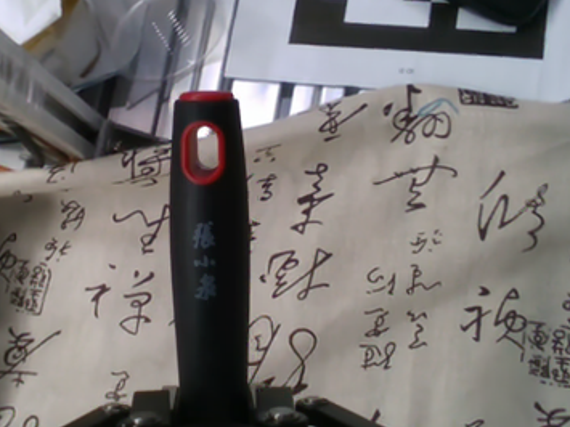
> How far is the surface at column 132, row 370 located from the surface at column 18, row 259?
About 10.6 centimeters.
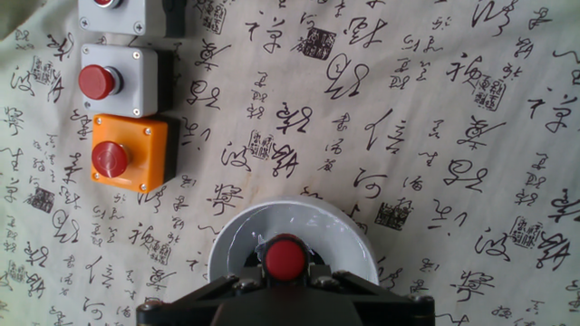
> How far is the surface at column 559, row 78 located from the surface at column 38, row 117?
About 60.4 centimeters.
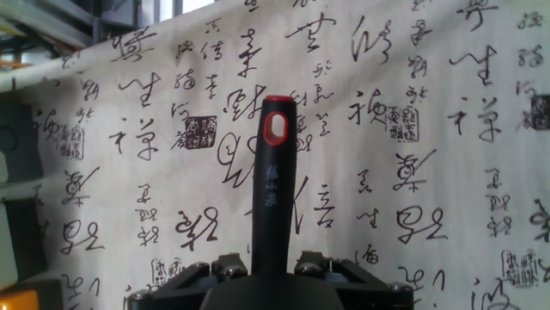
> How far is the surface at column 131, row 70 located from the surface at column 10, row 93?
About 11.0 centimeters.
